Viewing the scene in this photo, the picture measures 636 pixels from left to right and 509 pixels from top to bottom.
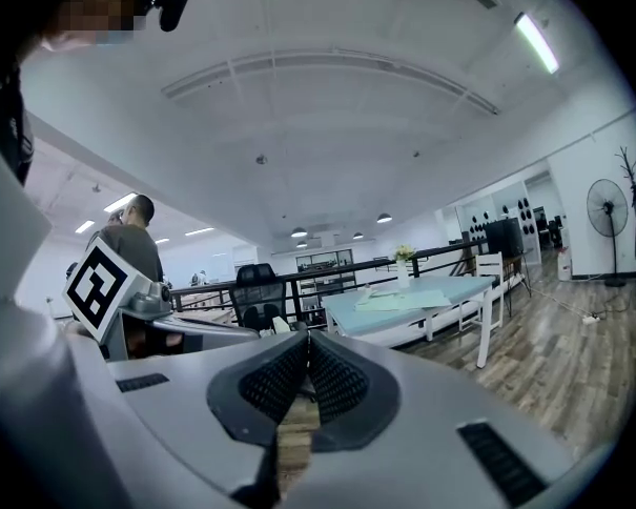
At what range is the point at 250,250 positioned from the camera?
223.54 inches

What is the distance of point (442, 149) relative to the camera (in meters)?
3.120

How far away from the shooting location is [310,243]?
7.634 meters

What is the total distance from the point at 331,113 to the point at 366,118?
0.677 m

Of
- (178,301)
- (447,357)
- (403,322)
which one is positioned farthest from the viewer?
(178,301)

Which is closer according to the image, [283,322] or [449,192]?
[283,322]

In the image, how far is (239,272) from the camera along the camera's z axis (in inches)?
52.94

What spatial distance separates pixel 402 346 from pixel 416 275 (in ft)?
2.692

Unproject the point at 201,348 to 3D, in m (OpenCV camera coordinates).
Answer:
(-0.093, 0.076, 0.099)

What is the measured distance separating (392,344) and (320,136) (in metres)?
3.480

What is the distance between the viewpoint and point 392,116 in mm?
2275

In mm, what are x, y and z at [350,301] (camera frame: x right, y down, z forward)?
(241, 344, 1133)

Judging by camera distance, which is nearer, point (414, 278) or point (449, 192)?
point (414, 278)

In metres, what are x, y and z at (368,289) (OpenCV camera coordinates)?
(0.426, 0.297, 1.295)

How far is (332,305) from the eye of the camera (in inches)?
43.38

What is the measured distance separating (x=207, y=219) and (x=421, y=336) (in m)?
4.005

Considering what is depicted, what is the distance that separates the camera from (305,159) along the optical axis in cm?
309.8

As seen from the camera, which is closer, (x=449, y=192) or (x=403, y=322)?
(x=403, y=322)

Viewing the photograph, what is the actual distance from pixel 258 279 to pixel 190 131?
2.647 metres

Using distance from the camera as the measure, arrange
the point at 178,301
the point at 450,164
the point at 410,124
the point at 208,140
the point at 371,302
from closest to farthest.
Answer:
the point at 371,302 < the point at 178,301 < the point at 208,140 < the point at 410,124 < the point at 450,164

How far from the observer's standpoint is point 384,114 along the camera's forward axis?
223.0 centimetres

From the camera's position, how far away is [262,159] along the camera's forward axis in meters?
2.326

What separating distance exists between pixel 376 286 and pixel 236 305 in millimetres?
1336
